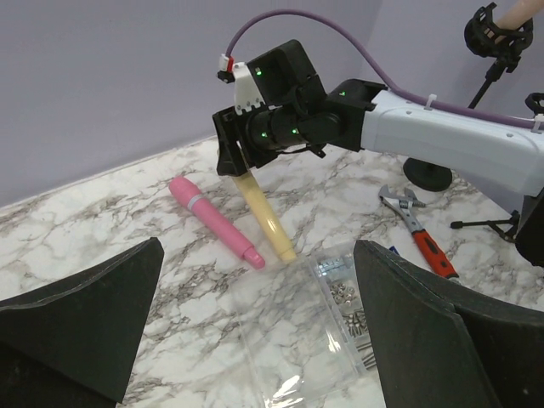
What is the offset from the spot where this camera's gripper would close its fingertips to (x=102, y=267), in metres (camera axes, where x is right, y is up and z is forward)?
(-0.050, -0.001, -0.041)

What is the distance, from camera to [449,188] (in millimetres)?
744

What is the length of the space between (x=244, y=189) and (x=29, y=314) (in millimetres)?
491

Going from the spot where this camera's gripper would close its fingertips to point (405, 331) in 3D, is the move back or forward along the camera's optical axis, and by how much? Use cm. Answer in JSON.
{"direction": "back", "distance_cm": 5.4}

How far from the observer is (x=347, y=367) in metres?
0.481

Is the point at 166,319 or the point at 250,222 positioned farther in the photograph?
the point at 250,222

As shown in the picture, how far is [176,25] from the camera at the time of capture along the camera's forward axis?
0.558 meters

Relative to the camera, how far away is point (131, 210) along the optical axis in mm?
613

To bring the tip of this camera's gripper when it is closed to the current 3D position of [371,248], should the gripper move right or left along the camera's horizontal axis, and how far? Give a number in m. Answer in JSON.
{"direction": "right", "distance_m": 0.044}

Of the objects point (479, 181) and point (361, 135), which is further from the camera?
point (479, 181)

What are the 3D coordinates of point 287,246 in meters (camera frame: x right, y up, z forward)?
(0.023, -0.065, 0.562)

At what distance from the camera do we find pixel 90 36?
0.494m

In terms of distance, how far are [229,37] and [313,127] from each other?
352mm

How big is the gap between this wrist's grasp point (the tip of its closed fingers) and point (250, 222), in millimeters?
477

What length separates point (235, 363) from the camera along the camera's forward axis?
1.540 feet

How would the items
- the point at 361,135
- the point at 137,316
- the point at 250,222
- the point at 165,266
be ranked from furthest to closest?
1. the point at 250,222
2. the point at 165,266
3. the point at 361,135
4. the point at 137,316

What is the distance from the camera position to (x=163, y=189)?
65.3cm

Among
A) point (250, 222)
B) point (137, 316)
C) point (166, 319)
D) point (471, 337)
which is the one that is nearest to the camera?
point (471, 337)

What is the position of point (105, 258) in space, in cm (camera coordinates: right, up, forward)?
(-27.9, -8.4, 54.7)

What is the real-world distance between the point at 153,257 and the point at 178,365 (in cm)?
38.4

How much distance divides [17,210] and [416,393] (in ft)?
2.309

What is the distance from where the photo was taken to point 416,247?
630 mm

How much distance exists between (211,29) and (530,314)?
654mm

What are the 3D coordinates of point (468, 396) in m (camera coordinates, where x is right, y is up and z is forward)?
(0.041, -0.040, 0.069)

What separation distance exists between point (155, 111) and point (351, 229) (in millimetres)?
444

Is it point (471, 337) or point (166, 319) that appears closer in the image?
point (471, 337)

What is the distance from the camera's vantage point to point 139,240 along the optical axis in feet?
1.885
